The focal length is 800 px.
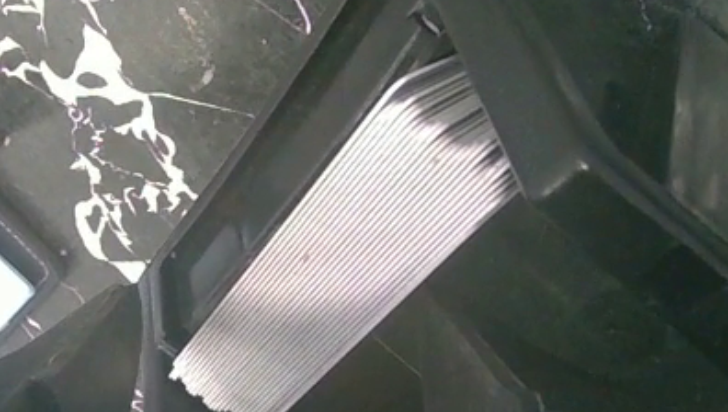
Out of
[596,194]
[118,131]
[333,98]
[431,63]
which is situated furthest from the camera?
[118,131]

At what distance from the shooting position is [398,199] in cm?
11.8

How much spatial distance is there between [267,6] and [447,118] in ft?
0.276

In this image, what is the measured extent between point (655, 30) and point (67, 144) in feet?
0.506

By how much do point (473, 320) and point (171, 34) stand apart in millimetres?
110

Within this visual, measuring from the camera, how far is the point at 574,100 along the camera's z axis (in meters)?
0.092

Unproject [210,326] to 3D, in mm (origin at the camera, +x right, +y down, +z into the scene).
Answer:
(-29, 23, 149)

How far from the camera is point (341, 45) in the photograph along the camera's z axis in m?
0.135

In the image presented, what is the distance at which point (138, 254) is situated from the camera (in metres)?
0.231

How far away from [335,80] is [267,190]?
0.083ft

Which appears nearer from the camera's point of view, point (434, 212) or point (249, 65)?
point (434, 212)

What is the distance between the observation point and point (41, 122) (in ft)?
0.719

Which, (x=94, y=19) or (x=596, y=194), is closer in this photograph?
(x=596, y=194)

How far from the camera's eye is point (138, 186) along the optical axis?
218 mm

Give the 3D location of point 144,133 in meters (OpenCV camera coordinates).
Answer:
(-0.059, -0.019, 0.208)

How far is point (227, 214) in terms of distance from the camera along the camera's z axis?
6.26 inches

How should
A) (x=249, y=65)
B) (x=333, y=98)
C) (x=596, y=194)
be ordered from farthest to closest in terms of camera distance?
(x=249, y=65) > (x=333, y=98) > (x=596, y=194)

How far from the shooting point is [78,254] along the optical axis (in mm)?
241

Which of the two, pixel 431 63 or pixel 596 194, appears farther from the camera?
pixel 431 63

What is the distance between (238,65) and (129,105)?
1.47 inches

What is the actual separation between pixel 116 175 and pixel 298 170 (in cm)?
9.8

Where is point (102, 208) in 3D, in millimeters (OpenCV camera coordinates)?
(-77, 1, 228)

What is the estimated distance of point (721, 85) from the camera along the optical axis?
0.138 m
